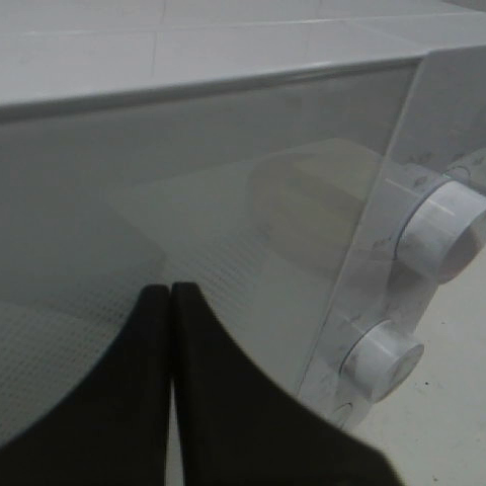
Is it false that the round button at pixel (385,356) sits right of the photo's centre?
Answer:
no
Would tapping the round button at pixel (385,356) from the left move it closer to the middle of the image?
Answer:
no
